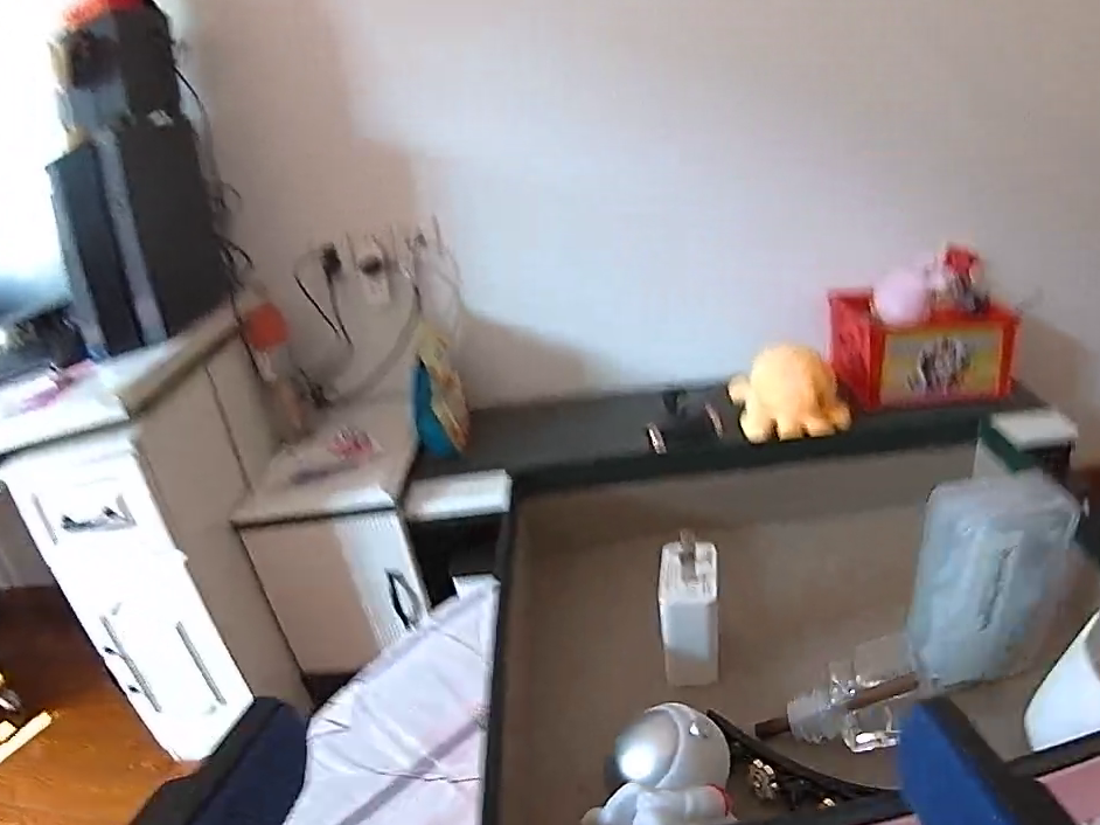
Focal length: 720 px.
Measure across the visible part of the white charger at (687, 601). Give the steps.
Real size ≈ 6.7 cm
Edges: (687, 533), (687, 686)
Size in the image = 686 - 533 = 153 px
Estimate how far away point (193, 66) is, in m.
1.038
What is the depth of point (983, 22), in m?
1.061
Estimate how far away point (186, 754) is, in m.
1.160
